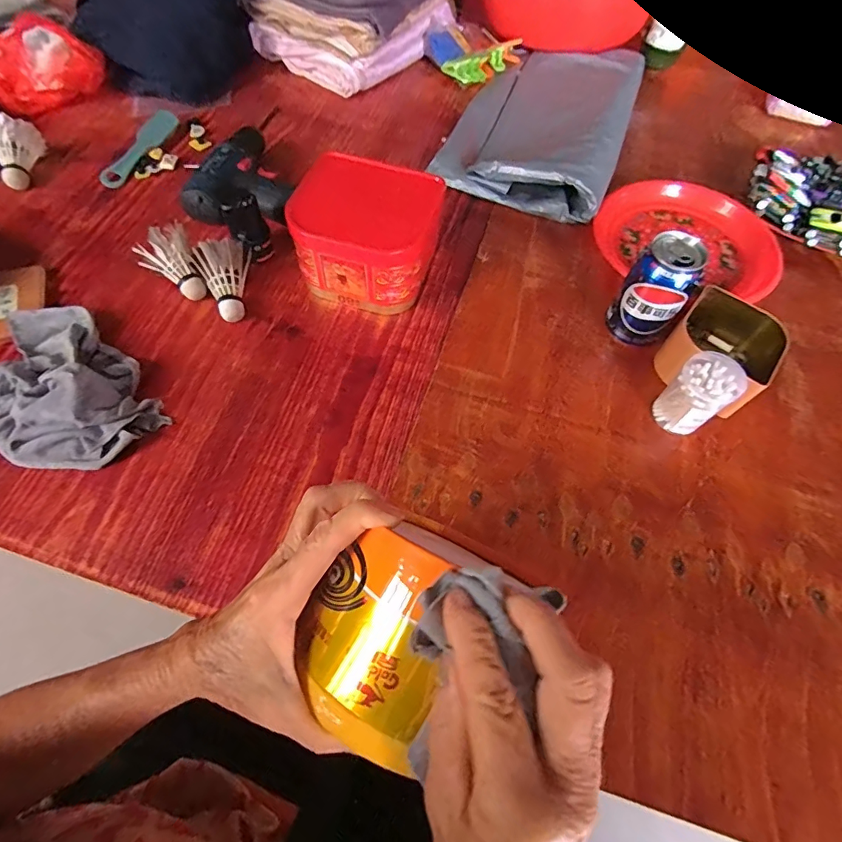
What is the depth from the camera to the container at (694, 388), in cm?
45.6
